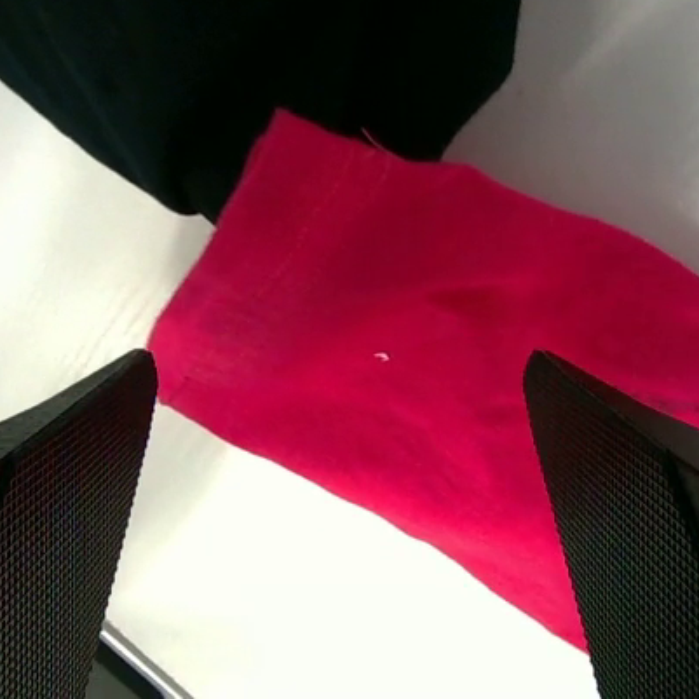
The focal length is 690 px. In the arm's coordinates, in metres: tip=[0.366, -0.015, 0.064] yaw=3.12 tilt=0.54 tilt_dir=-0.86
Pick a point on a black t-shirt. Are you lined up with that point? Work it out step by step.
Black t-shirt: at (161, 2)
Going straight down, the gripper lands at: (407, 269)
Gap right in the image ≈ -0.021 m
Gap up in the image ≈ 0.076 m
Image right, in the arm's axes = (cos(yaw), sin(yaw)) = (cos(3.12), sin(3.12)) = (-1.000, 0.022)
Image up, in the arm's axes = (-sin(yaw), cos(yaw)) = (-0.022, -1.000)
Move = gap right · image right + gap up · image up = -0.021 · (-1.000, 0.022) + 0.076 · (-0.022, -1.000) = (0.019, -0.076) m
Goal = tip + move = (0.366, -0.015) + (0.019, -0.076) = (0.385, -0.091) m
Length of the move = √(0.019² + (-0.076)²) = 0.078 m
Lined up (within 0.02 m)? 0.078 ≥ 0.02, so no
